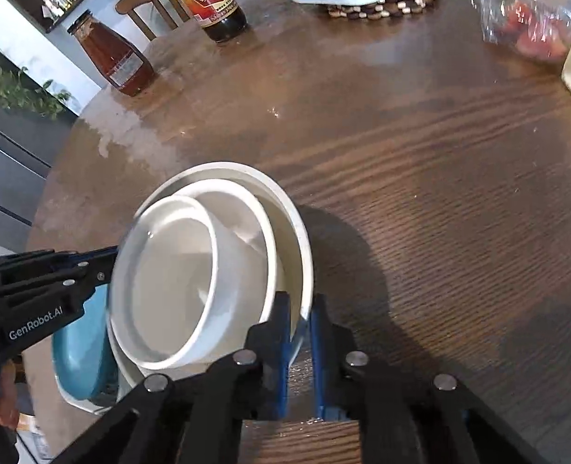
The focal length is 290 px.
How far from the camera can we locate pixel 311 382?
0.492 feet

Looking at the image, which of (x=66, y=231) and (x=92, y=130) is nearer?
(x=66, y=231)

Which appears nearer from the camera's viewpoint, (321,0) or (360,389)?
(360,389)

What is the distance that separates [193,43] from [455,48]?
0.41 m

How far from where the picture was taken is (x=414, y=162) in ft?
0.57

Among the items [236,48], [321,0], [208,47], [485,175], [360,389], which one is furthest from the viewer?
[208,47]

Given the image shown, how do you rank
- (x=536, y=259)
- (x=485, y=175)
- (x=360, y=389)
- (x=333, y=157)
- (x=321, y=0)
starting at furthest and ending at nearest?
(x=321, y=0) → (x=333, y=157) → (x=485, y=175) → (x=536, y=259) → (x=360, y=389)

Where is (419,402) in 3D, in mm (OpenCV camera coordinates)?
(36, 46, 61)

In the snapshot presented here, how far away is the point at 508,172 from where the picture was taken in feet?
0.47

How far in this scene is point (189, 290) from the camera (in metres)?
0.16

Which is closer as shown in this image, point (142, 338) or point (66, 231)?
point (142, 338)

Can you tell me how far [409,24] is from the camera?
22.5cm

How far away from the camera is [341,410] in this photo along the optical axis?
0.06 metres

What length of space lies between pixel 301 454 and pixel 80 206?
416 millimetres

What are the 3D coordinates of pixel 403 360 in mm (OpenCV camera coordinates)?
(63, 69, 135)

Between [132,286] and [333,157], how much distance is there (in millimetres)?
158

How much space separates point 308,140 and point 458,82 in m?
0.14

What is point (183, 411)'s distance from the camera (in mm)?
64

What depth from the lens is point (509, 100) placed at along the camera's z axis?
6.15 inches

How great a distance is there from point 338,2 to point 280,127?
0.550 feet

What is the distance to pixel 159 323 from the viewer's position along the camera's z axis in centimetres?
14.7

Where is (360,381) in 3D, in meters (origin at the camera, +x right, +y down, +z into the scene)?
(0.020, 0.041, 0.070)

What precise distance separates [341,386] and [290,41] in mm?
341
